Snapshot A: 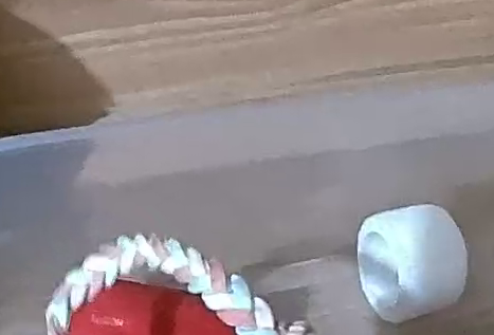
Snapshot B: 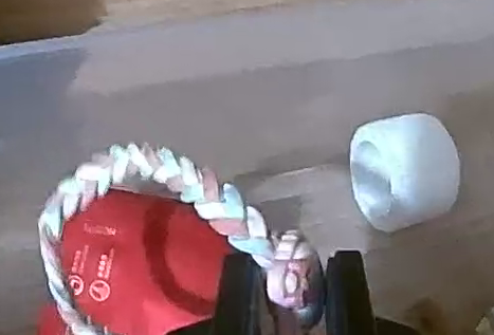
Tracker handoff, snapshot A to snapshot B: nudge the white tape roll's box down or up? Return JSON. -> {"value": "up"}
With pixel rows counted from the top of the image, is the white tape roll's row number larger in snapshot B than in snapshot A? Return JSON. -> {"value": "no"}
